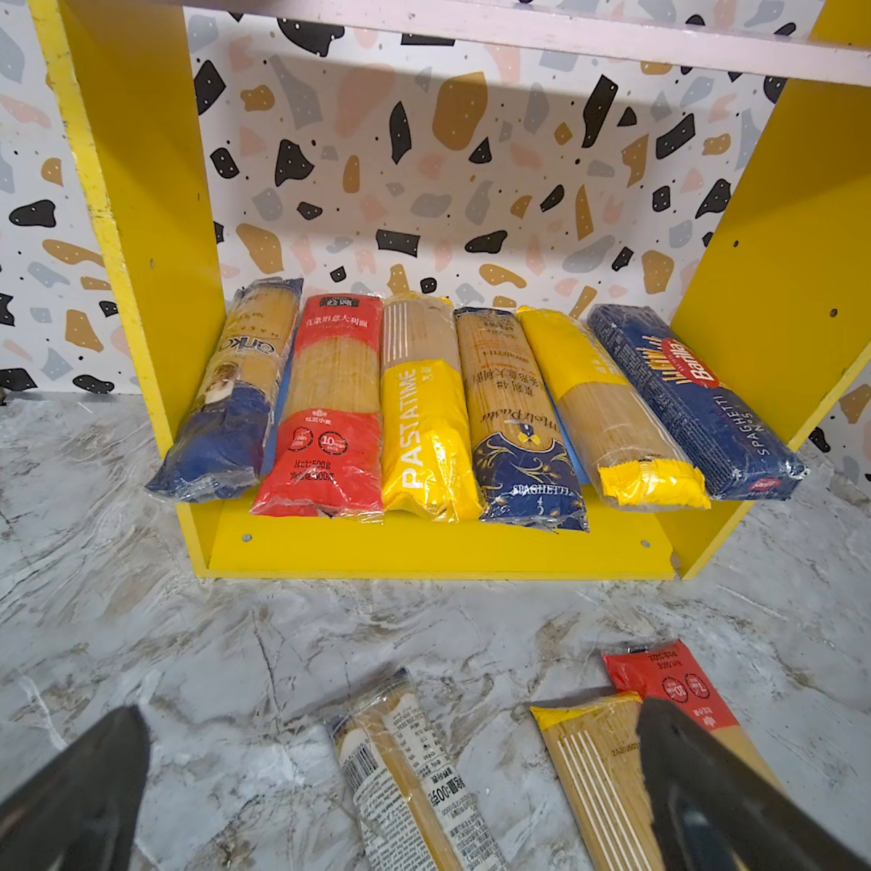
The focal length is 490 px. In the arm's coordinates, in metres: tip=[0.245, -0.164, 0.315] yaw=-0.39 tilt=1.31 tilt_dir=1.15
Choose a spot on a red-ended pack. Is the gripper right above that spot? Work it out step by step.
Red-ended pack: at (326, 476)
Going straight down, the gripper lands: below the picture
Error right in the picture ≈ -0.028 m
Error up in the picture ≈ 0.202 m
Picture right, in the arm's axes = (cos(yaw), sin(yaw)) = (cos(-0.39), sin(-0.39)) = (0.925, -0.380)
Picture up, in the arm's axes = (-sin(yaw), cos(yaw)) = (0.380, 0.925)
Move = error right · picture right + error up · picture up = -0.028 · (0.925, -0.380) + 0.202 · (0.380, 0.925) = (0.051, 0.197) m
Target = tip + move = (0.245, -0.164) + (0.051, 0.197) = (0.296, 0.033) m
Length of the move = √(0.051² + 0.197²) = 0.203 m
Lined up (within 0.02 m)? 0.203 ≥ 0.02, so no
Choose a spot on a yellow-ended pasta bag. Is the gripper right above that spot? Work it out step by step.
Yellow-ended pasta bag: at (427, 464)
Going straight down, the gripper lands: below the picture
Error right in the picture ≈ 0.042 m
Error up in the picture ≈ 0.218 m
Picture right, in the arm's axes = (cos(yaw), sin(yaw)) = (cos(-0.39), sin(-0.39)) = (0.925, -0.380)
Picture up, in the arm's axes = (-sin(yaw), cos(yaw)) = (0.380, 0.925)
Move = error right · picture right + error up · picture up = 0.042 · (0.925, -0.380) + 0.218 · (0.380, 0.925) = (0.122, 0.186) m
Target = tip + move = (0.245, -0.164) + (0.122, 0.186) = (0.367, 0.022) m
Length of the move = √(0.122² + 0.186²) = 0.222 m
Lined up (within 0.02 m)? 0.222 ≥ 0.02, so no
